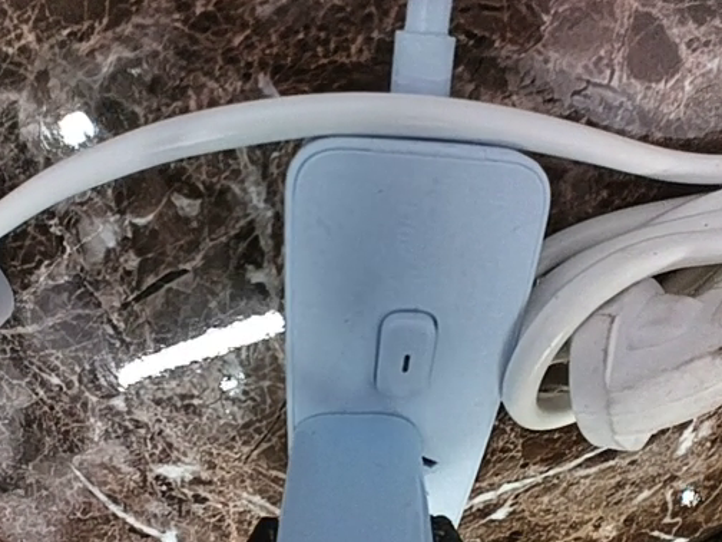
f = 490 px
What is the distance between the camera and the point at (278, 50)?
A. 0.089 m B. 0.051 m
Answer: A
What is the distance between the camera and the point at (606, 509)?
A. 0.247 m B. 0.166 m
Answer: B
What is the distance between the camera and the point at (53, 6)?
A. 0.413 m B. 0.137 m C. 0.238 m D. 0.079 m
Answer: D
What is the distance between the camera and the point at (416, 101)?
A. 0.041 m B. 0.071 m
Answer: B
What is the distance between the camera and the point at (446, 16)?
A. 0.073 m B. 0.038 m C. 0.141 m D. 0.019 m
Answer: A
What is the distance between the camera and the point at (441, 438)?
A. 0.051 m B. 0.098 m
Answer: B
